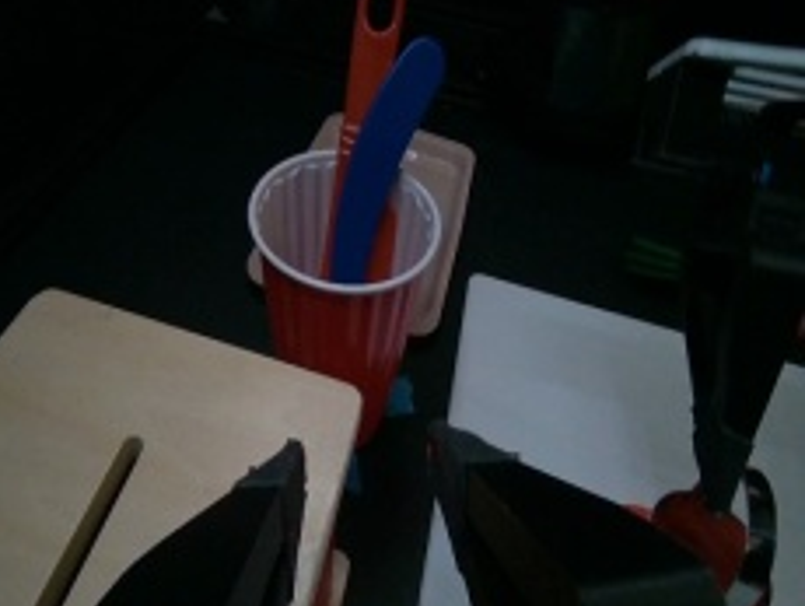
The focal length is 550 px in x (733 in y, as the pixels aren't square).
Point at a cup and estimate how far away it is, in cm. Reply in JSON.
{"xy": [355, 334], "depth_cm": 26.1}
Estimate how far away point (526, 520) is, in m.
0.091
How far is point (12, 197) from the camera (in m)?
0.418
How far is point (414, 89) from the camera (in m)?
0.284
